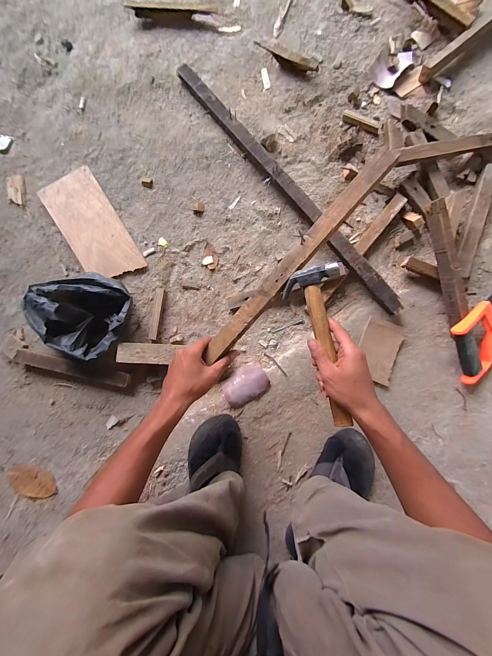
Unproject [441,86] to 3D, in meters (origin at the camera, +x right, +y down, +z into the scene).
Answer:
(0.462, -0.572, 0.621)

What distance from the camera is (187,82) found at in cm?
63.6

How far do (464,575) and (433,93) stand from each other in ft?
2.947

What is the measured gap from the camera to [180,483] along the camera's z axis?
1.858ft

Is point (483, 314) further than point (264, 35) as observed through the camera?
No

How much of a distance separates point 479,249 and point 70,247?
92.3 centimetres

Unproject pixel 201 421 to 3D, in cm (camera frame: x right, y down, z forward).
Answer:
(-9.7, 20.4, 57.3)

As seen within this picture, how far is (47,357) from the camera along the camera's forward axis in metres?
0.575

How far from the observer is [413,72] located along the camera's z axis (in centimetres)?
62.4

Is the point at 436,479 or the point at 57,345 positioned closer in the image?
the point at 436,479

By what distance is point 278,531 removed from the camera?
21.51 inches

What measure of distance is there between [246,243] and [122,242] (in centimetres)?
29.3

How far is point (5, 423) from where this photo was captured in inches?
23.37

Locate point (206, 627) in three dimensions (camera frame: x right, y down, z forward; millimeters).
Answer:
(-34, 262, 229)

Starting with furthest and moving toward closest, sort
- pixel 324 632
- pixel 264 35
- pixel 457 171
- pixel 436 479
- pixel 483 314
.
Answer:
pixel 264 35 > pixel 457 171 > pixel 483 314 > pixel 436 479 > pixel 324 632

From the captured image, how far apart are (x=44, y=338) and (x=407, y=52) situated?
40.60 inches

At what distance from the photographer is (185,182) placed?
25.32 inches

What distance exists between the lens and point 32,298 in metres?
0.527

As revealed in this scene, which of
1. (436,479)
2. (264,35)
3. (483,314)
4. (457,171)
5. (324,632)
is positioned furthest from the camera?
(264,35)

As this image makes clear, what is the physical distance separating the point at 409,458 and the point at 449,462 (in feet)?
1.031

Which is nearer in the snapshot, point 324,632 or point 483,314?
point 324,632

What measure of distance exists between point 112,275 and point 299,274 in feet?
1.432

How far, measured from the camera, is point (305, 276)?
0.416 m
